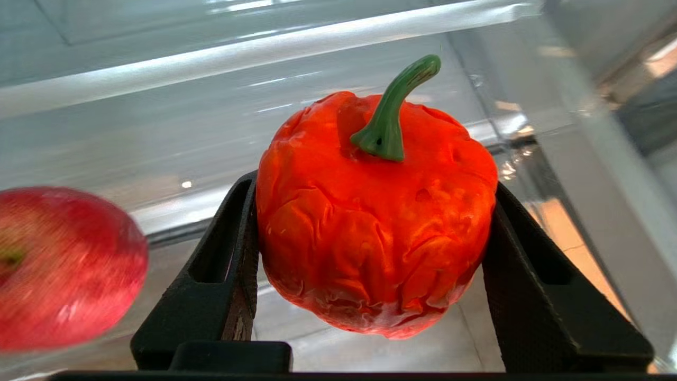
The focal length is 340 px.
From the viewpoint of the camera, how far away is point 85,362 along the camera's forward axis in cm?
25.3

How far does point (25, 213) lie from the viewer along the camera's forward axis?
5.75 inches

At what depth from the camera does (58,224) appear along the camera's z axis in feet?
0.489

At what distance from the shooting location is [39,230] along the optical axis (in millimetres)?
145

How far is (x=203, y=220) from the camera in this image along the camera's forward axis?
0.862 ft

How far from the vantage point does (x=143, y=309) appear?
0.832ft

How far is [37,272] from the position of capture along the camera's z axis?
139mm
